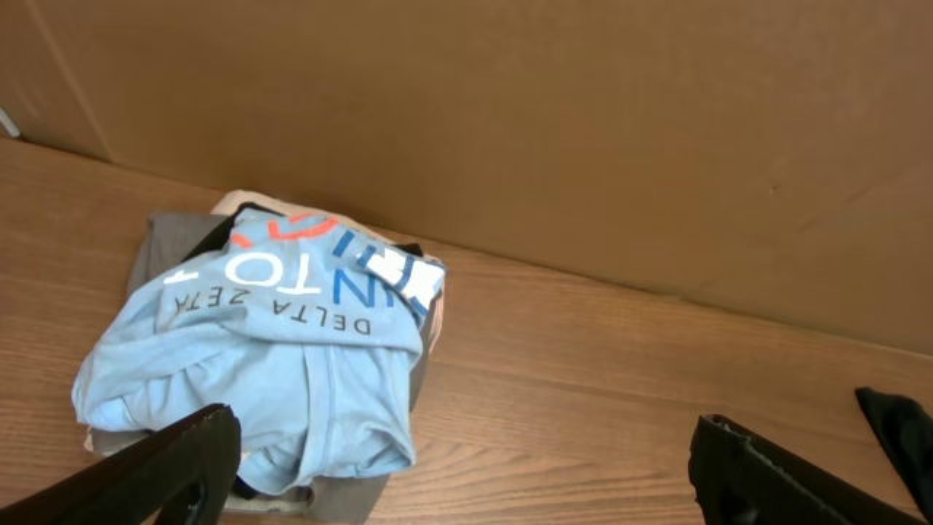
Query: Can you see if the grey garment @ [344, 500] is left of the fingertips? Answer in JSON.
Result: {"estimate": true}
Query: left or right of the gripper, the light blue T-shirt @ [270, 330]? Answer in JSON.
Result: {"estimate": "left"}
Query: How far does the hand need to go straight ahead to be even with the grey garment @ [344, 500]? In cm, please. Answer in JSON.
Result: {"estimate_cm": 20.9}
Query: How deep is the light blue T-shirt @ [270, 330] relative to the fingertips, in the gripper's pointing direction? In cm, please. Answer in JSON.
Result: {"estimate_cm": 20.0}
